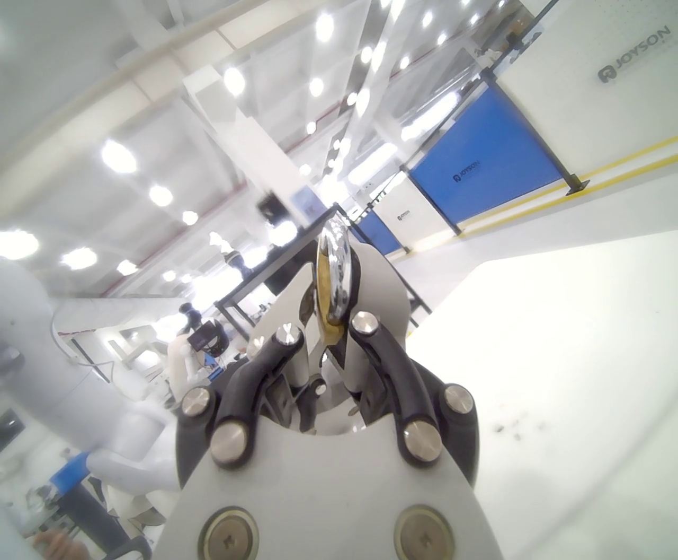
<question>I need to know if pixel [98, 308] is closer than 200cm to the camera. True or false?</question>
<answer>False</answer>
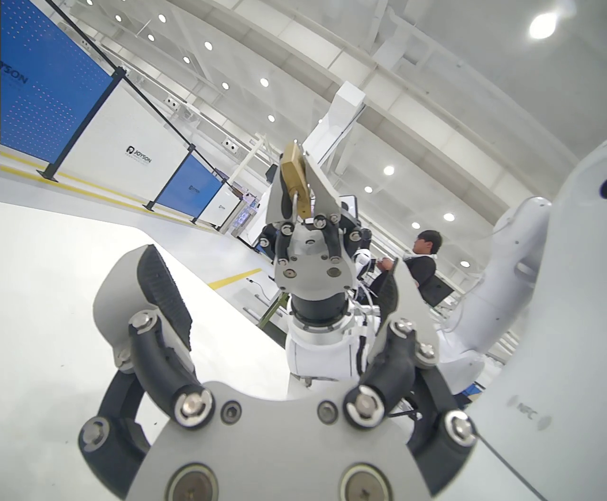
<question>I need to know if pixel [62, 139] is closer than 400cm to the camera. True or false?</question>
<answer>True</answer>
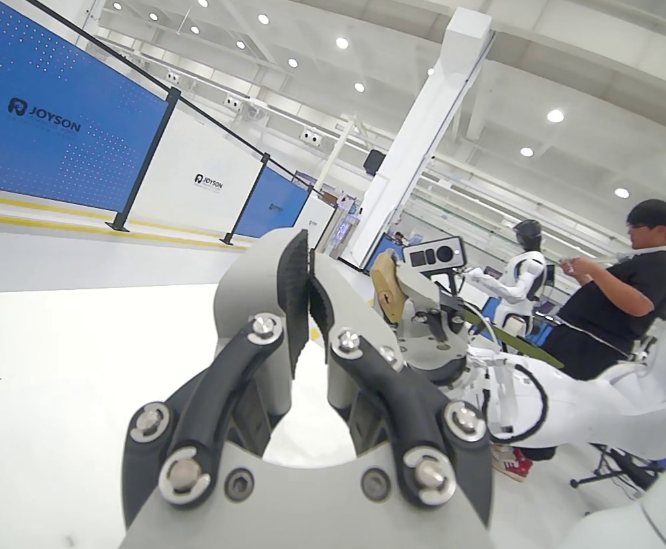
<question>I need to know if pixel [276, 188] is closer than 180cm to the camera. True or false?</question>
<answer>False</answer>
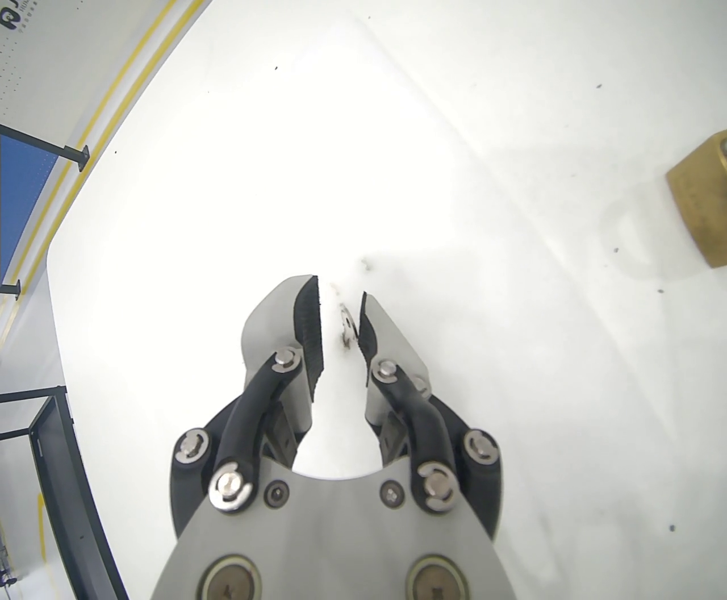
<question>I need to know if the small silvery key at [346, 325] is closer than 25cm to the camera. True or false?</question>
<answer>True</answer>
